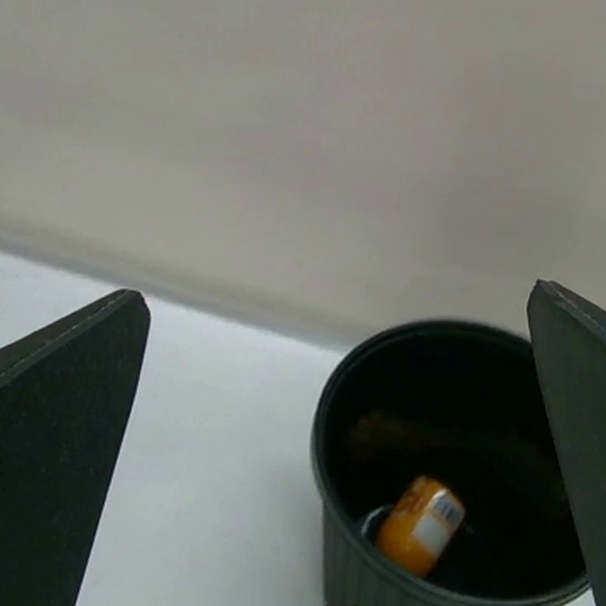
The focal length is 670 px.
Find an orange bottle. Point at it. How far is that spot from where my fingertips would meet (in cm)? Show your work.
Where the fingertips would meet: at (336, 300), depth ≈ 14.9 cm
Orange bottle: at (426, 517), depth ≈ 61.8 cm
Forward = object depth - fingertip depth = 61.8 - 14.9 = 46.9 cm
Right of the fingertips ≈ 6.7 cm
Down from the fingertips ≈ 26.3 cm
Total distance = √(forward² + right² + down²) = √(46.9² + 6.7² + 26.3²) = 54.2 cm
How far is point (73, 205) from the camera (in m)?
0.930
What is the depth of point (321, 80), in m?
0.702
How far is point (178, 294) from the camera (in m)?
0.937
